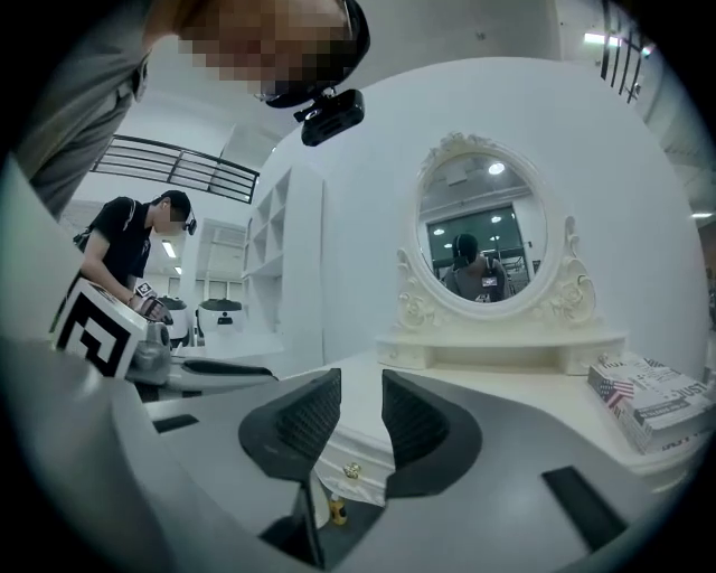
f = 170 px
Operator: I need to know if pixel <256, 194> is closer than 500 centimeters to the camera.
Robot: Yes.
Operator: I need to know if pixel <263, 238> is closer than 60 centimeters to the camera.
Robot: No.
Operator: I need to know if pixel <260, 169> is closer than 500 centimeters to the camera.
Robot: Yes.
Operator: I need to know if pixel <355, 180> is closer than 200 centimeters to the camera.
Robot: Yes.
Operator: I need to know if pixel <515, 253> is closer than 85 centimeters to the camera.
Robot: Yes.
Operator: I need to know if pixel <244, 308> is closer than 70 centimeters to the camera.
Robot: No.
